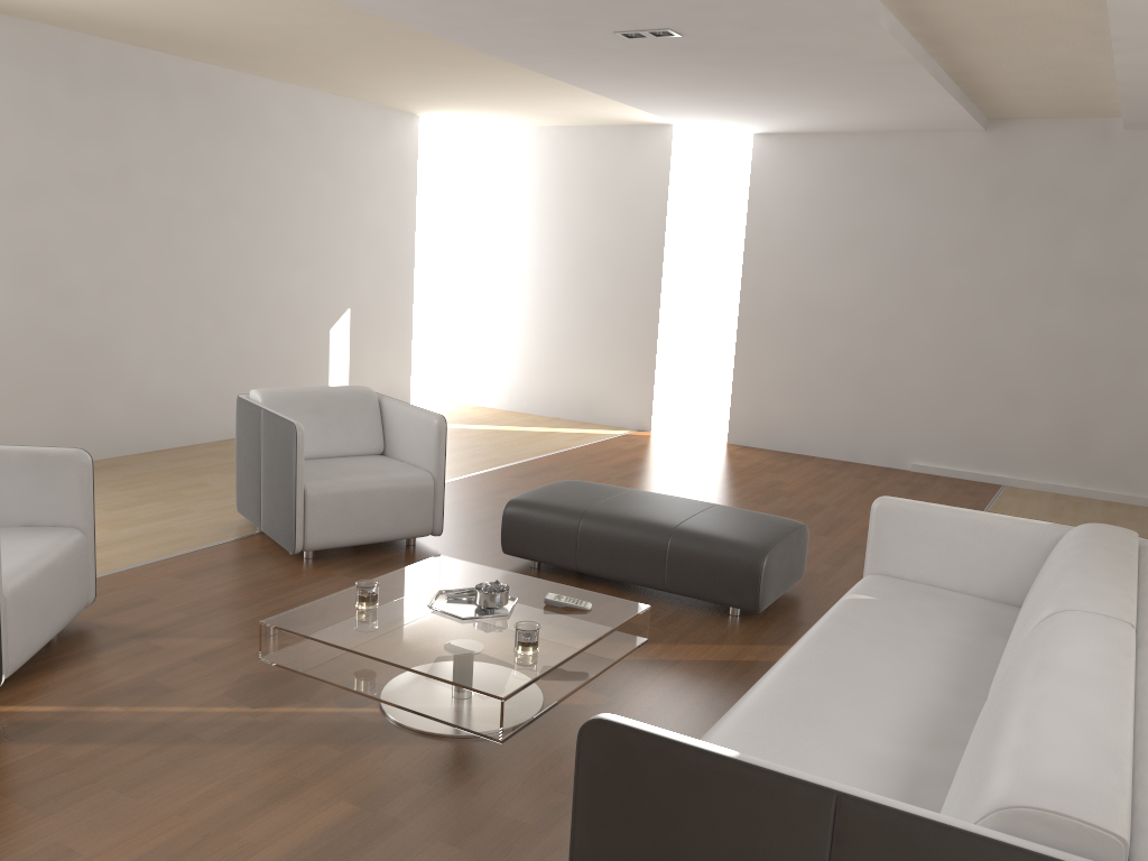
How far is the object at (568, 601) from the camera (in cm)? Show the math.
Edge pixels: (544, 597), (592, 607)
True size ≈ 16.5 cm
Size in the image = sqrt((592 - 544)^2 + (607 - 597)^2) = 49 px
Focal length ≈ 990 px
Distance from the camera = focal length * true size / size in the image = 990 * 16.5 / 49 = 333.4 cm
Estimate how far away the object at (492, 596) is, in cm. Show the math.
Edge pixels: (475, 589), (509, 589)
True size ≈ 11.2 cm
Size in the image = 509 - 475 = 34 px
Distance from the camera = focal length * true size / size in the image = 990 * 11.2 / 34 = 326.1 cm
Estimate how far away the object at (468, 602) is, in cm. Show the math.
Edge pixels: (427, 606), (517, 601)
True size ≈ 29.9 cm
Size in the image = sqrt((517 - 427)^2 + (606 - 601)^2) = 90 px
Distance from the camera = focal length * true size / size in the image = 990 * 29.9 / 90 = 328.9 cm
